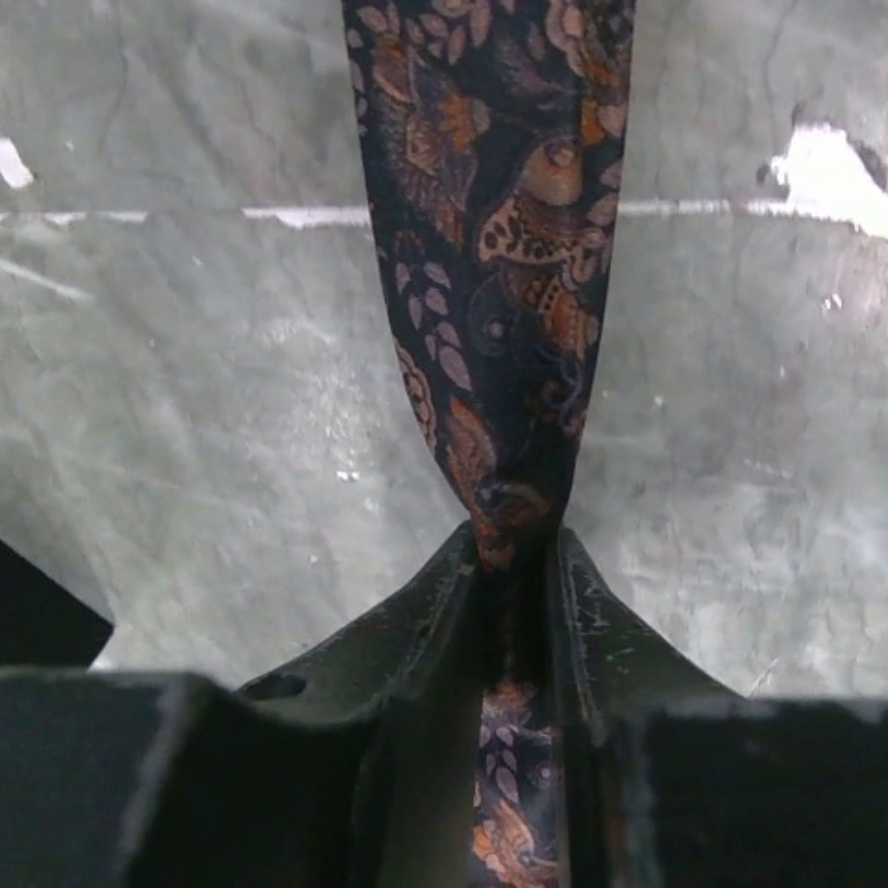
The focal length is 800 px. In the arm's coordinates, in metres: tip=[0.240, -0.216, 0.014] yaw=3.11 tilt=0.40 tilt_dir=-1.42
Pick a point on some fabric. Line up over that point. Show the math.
Fabric: pixel (493, 78)
Where the gripper would land: (520, 542)
Offset right in the image ≈ -0.002 m
Offset up in the image ≈ 0.080 m
Image right, in the arm's axes = (cos(yaw), sin(yaw)) = (cos(3.11), sin(3.11)) = (-1.000, 0.032)
Image up, in the arm's axes = (-sin(yaw), cos(yaw)) = (-0.032, -1.000)
Move = offset right * image right + offset up * image up = -0.002 * (-1.000, 0.032) + 0.080 * (-0.032, -1.000) = (-0.001, -0.080) m
Goal = tip + move = (0.240, -0.216) + (-0.001, -0.080) = (0.239, -0.296) m
Distance to move = sqrt((-0.001)^2 + (-0.080)^2) = 0.080 m
Lined up before the move (within 0.02 m)? 0.080 >= 0.02, so no
